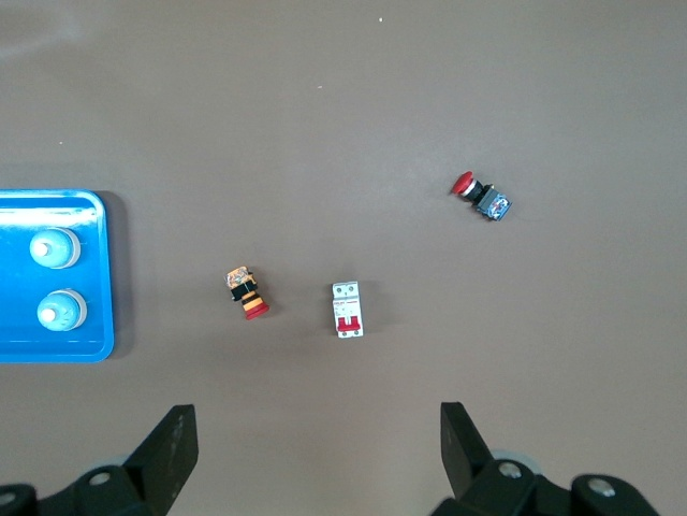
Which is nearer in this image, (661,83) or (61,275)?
(661,83)

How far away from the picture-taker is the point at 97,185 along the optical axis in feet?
2.076

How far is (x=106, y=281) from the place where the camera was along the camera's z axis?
61.5 centimetres

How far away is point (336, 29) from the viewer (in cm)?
59.5

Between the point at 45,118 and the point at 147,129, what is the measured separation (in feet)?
0.520

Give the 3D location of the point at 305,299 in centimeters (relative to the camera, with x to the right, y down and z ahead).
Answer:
(-6.2, 6.1, 63.9)

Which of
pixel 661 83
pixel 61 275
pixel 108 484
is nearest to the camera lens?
pixel 108 484

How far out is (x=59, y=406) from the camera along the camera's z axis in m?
0.674

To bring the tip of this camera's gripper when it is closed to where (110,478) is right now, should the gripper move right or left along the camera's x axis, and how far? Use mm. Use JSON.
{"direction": "left", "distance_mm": 48}

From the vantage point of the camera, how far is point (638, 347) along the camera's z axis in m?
0.625

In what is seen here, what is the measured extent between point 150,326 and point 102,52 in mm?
419

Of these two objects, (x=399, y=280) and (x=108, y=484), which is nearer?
(x=108, y=484)

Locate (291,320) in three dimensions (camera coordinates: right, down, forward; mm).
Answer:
(-84, 95, 643)

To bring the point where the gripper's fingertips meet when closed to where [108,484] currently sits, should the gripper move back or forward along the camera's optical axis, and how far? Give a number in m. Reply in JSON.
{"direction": "back", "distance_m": 0.062}

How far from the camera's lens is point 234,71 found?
0.607 metres

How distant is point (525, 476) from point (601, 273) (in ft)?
2.025

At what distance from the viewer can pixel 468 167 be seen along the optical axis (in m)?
0.609

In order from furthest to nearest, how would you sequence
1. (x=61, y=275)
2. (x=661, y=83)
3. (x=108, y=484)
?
(x=61, y=275) → (x=661, y=83) → (x=108, y=484)

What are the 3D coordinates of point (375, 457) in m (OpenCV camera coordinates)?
(0.047, 0.316, 0.662)

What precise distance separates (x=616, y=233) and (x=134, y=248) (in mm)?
729

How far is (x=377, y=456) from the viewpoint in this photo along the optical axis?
662mm

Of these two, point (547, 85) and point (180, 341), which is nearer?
point (547, 85)

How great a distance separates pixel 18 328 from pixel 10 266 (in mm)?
101

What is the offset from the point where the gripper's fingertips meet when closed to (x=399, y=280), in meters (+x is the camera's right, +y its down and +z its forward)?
(0.093, -0.029, 0.467)

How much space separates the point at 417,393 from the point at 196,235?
1.375 feet

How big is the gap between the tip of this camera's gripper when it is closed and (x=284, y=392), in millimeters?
522

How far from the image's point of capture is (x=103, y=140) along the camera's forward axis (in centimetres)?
62.5
